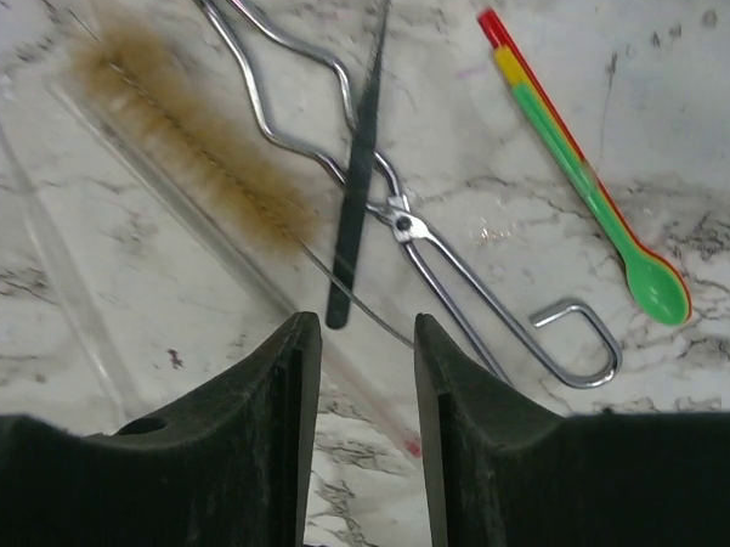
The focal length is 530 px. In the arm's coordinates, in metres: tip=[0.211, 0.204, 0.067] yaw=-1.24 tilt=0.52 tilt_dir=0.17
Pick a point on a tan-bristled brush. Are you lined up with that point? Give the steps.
Tan-bristled brush: pixel (133, 79)
Going straight down, the gripper lands at: (358, 258)
Gap right in the picture ≈ -0.069 m
Gap up in the picture ≈ 0.066 m
Picture right, in the arm's axes = (cos(yaw), sin(yaw)) = (cos(-1.24), sin(-1.24)) = (0.325, -0.946)
Picture up, in the arm's axes = (-sin(yaw), cos(yaw)) = (0.946, 0.325)
Move = gap right * picture right + gap up * picture up = -0.069 * (0.325, -0.946) + 0.066 * (0.946, 0.325) = (0.040, 0.087) m
Goal = tip + move = (0.211, 0.204) + (0.040, 0.087) = (0.251, 0.291) m
Distance to move = sqrt(0.040^2 + 0.087^2) = 0.096 m
Lined up (within 0.02 m)? 0.096 >= 0.02, so no
